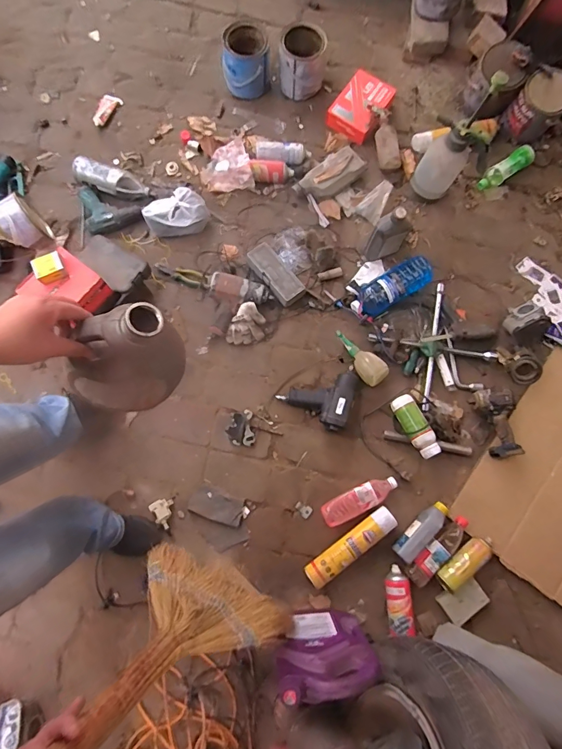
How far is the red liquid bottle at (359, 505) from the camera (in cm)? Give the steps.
Edges: (323, 519), (397, 481)
True span across the line of sight ≈ 22.7 cm
Apparent span = sqrt((397 - 323)^2 + (519 - 481)^2) = 83 px
Focal length ≈ 410 px
Depth = focal length * true span / apparent span = 410 * 22.7 / 83 = 112.1 cm
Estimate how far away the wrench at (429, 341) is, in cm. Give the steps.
Edges: (437, 283), (478, 391)
True span across the line of sight ≈ 35.4 cm
Apparent span = sqrt((478 - 437)^2 + (391 - 283)^2) = 116 px
Depth = focal length * true span / apparent span = 410 * 35.4 / 116 = 125.1 cm
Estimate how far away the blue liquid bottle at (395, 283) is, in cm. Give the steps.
Edges: (360, 307), (429, 264)
True span across the line of sight ≈ 24.9 cm
Apparent span = sqrt((429 - 360)^2 + (307 - 264)^2) = 81 px
Depth = focal length * true span / apparent span = 410 * 24.9 / 81 = 126.0 cm
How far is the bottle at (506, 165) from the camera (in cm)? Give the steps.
Edges: (477, 188), (533, 149)
True span across the line of sight ≈ 23.4 cm
Apparent span = sqrt((533 - 477)^2 + (188 - 149)^2) = 68 px
Depth = focal length * true span / apparent span = 410 * 23.4 / 68 = 141.1 cm
